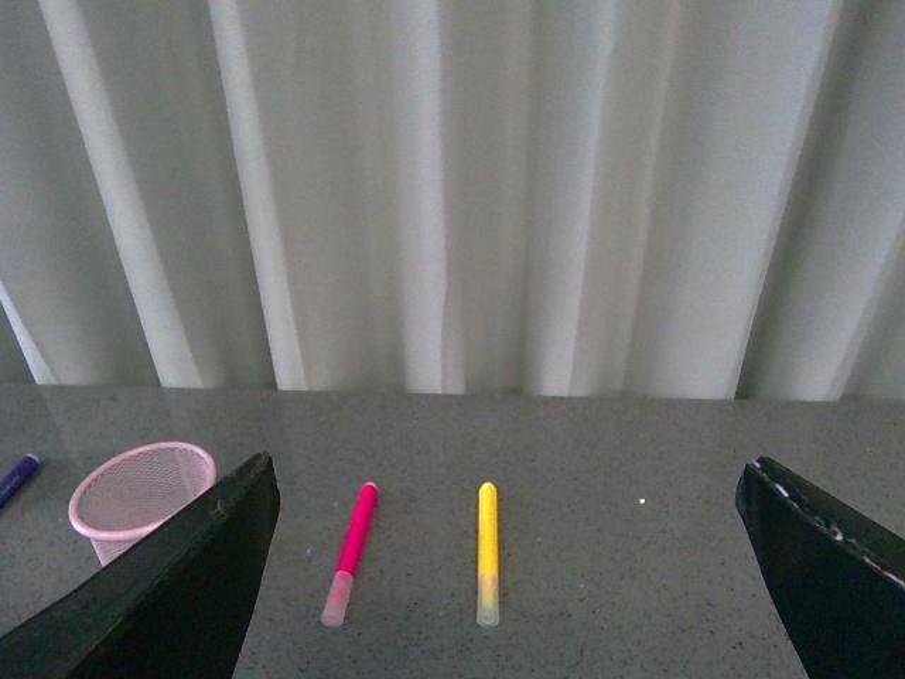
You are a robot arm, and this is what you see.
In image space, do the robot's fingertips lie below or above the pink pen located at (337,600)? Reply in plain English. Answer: In the photo, the robot's fingertips are above the pink pen located at (337,600).
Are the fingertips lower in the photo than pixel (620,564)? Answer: No.
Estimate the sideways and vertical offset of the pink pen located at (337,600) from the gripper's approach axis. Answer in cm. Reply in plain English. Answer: The sideways and vertical offset from the gripper's axis to the pink pen located at (337,600) is 9.3 cm left and 29.5 cm down.
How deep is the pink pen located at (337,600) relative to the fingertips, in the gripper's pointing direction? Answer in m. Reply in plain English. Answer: Only counting the approach direction, the pink pen located at (337,600) is forward of the fingertip plane by 0.184 m.
